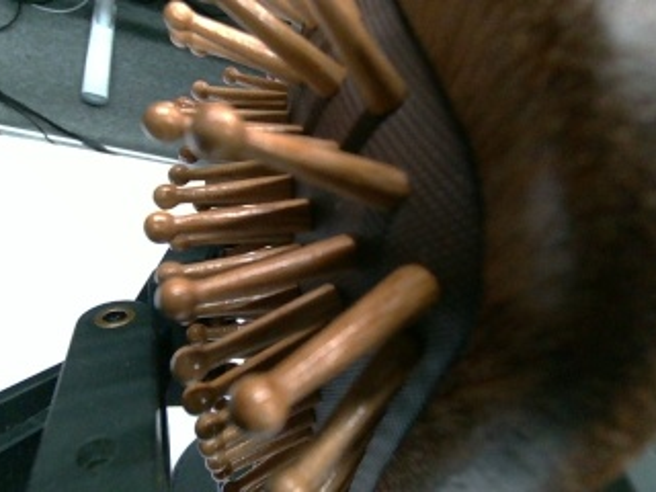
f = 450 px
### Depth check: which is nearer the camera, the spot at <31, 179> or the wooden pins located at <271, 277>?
The wooden pins located at <271, 277>

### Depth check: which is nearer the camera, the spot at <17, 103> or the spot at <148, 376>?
The spot at <148, 376>

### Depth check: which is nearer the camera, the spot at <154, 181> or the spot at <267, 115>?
The spot at <267, 115>

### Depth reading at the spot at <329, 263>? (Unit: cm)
7.2 cm

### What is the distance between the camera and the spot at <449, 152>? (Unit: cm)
5.7 cm

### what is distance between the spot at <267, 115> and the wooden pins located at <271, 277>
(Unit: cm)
3.8 cm

